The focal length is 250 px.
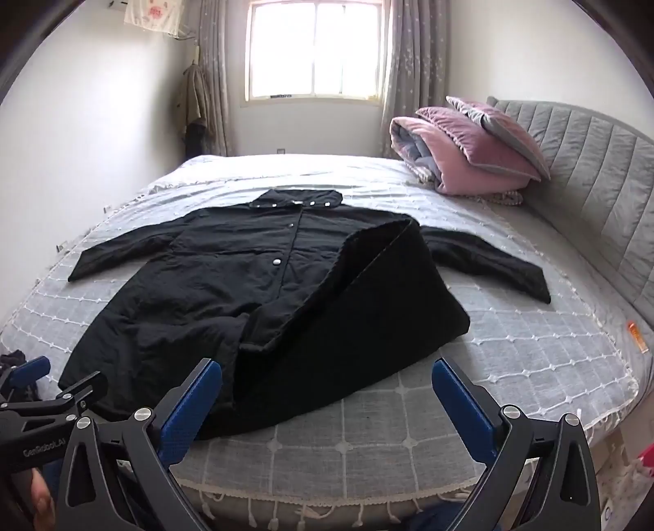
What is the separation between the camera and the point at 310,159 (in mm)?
1385

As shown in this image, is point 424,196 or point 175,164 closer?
point 424,196

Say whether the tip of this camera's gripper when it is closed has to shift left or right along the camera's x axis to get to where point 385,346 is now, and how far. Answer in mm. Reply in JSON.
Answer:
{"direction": "right", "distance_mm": 64}

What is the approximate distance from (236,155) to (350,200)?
7.396 ft

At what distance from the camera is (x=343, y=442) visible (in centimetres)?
22.9

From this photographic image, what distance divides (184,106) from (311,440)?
2692 mm

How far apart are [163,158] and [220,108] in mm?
768

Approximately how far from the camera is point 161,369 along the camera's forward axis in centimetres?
23.4

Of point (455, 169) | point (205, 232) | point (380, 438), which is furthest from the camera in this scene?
point (455, 169)

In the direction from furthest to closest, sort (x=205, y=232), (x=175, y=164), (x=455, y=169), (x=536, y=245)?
(x=175, y=164), (x=455, y=169), (x=536, y=245), (x=205, y=232)

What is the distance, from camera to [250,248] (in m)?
0.51

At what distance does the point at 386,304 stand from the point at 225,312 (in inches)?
9.16

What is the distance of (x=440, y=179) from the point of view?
0.95m

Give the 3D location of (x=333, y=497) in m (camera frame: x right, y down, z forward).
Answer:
(0.005, 0.201, 0.179)

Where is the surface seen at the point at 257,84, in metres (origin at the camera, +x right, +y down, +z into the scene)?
(-0.763, -2.186, 1.997)

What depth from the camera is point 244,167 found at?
46.62 inches

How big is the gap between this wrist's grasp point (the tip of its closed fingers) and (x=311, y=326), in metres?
0.11

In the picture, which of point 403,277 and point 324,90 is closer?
point 403,277

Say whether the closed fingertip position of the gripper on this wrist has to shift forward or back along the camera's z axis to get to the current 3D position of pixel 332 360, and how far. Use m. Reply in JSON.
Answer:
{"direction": "forward", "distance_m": 0.125}

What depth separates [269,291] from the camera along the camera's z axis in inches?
15.68

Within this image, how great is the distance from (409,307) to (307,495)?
9.24 inches

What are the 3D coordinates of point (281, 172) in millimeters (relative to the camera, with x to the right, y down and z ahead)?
(-220, -530, 1077)

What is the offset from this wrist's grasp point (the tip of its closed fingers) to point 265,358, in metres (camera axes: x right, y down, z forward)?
(-0.059, 0.030, 0.092)

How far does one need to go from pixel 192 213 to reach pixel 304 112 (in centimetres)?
223.3

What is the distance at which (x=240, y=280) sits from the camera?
419 millimetres

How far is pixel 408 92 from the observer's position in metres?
1.89
